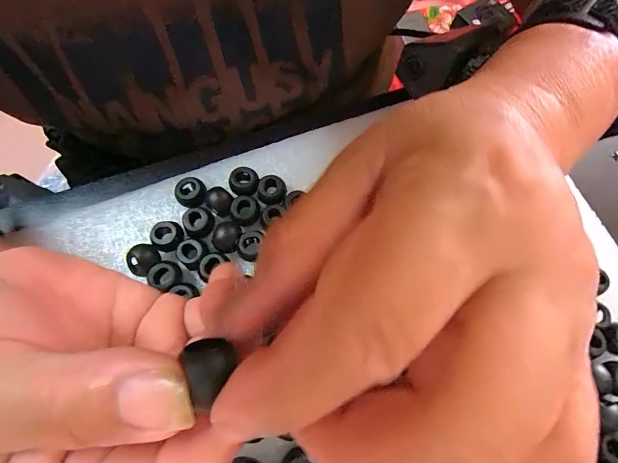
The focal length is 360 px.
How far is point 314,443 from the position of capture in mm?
76

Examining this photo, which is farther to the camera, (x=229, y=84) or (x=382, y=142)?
(x=229, y=84)

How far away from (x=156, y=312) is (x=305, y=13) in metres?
0.17

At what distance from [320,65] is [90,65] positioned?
0.424 feet

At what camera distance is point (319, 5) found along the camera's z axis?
19.5cm

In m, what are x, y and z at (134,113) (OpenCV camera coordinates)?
(-0.105, -0.071, 0.217)

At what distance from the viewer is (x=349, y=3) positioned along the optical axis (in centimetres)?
19.9

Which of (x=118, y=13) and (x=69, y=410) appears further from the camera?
(x=118, y=13)

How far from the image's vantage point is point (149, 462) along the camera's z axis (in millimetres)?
100

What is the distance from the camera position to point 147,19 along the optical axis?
0.19 m

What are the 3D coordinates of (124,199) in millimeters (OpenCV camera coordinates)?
(-112, -19, 218)

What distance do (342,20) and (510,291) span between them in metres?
0.19

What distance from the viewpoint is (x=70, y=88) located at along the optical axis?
7.92 inches

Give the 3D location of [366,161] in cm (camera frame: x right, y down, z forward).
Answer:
(1.6, -1.9, 9.8)

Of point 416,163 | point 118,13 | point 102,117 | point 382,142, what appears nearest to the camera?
point 416,163

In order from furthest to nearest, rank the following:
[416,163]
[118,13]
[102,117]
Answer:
[102,117]
[118,13]
[416,163]

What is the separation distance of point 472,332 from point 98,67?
217 millimetres

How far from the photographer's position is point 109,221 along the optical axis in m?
0.21

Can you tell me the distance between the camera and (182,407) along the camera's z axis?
3.23 inches

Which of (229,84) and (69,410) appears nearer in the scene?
(69,410)

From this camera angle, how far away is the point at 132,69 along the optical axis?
20.2 cm

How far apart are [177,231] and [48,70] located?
108mm
